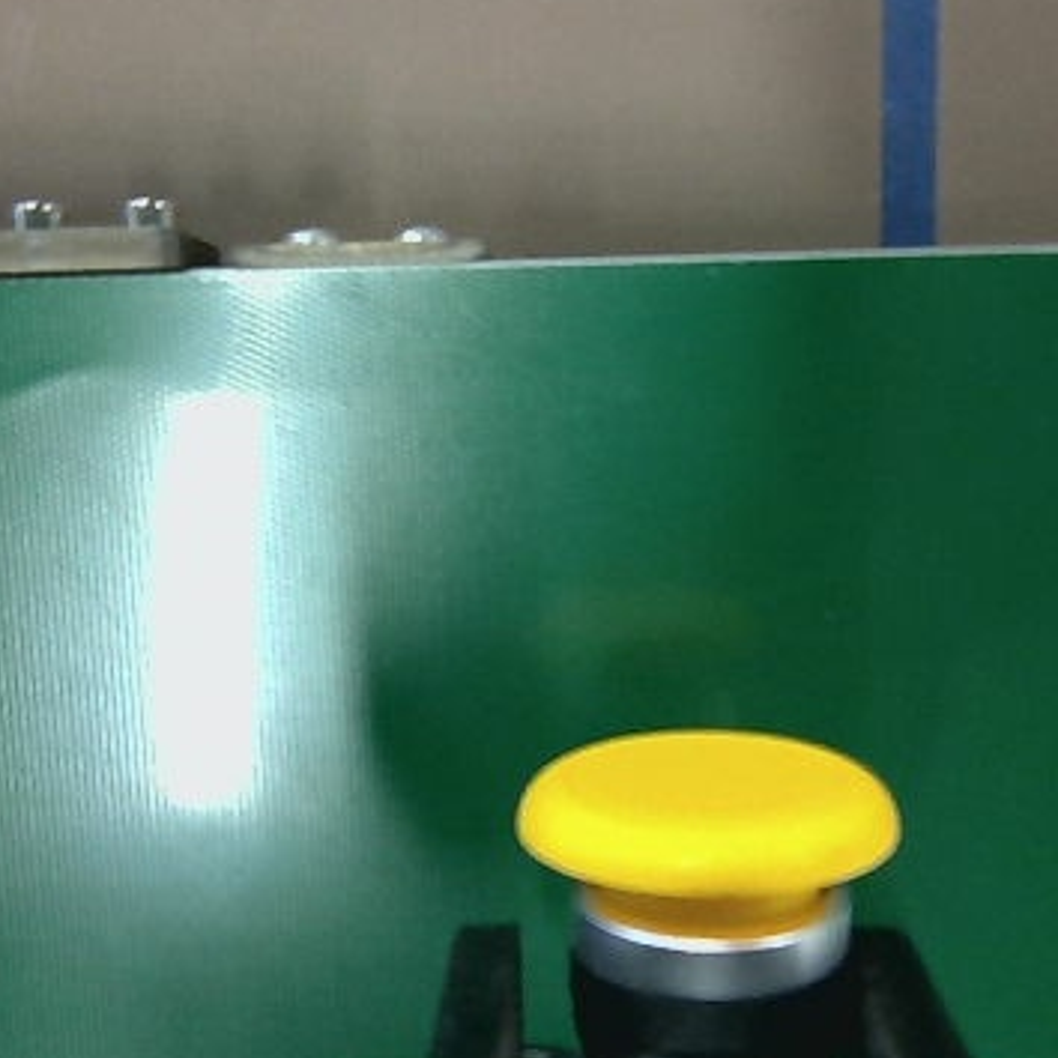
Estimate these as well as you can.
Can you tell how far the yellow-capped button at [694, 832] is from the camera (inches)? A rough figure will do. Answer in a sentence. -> The distance from the camera to the yellow-capped button at [694, 832] is 6in.
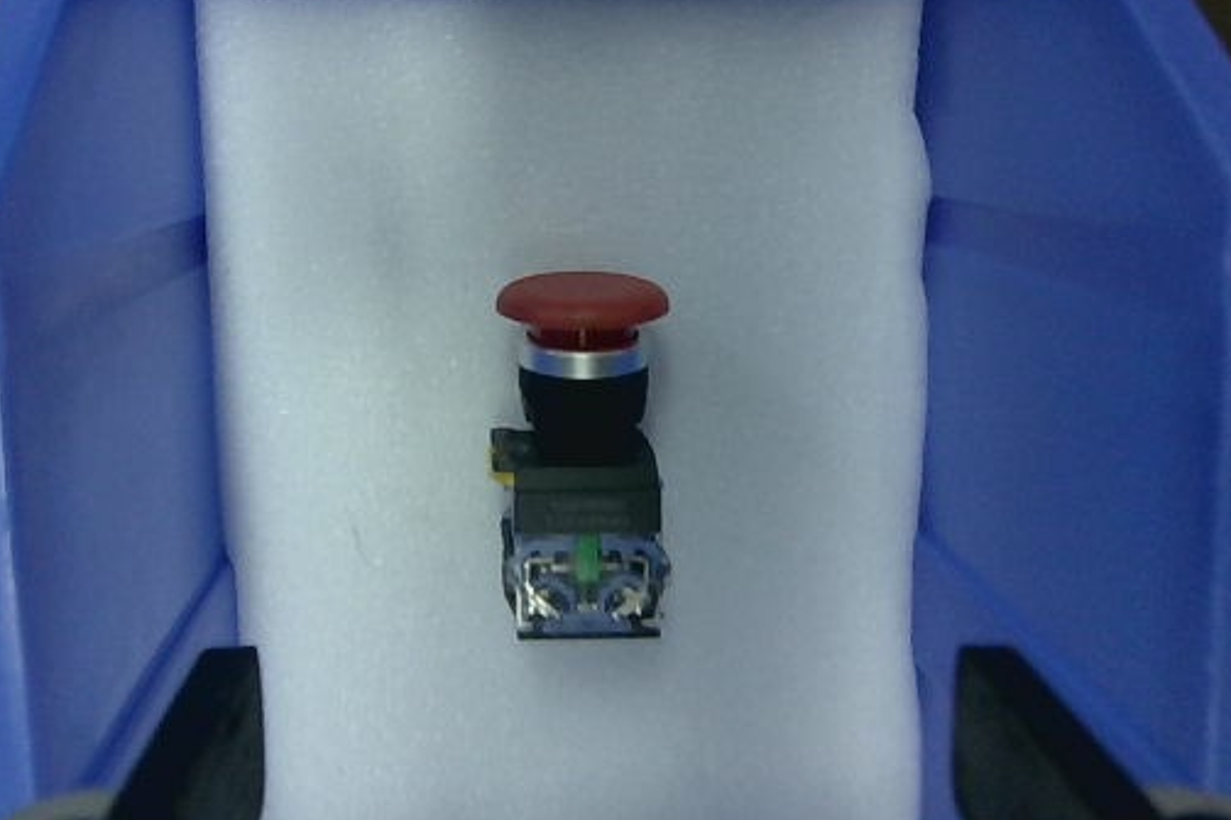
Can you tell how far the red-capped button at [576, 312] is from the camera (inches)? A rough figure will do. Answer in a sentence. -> The distance from the camera to the red-capped button at [576, 312] is 10in.
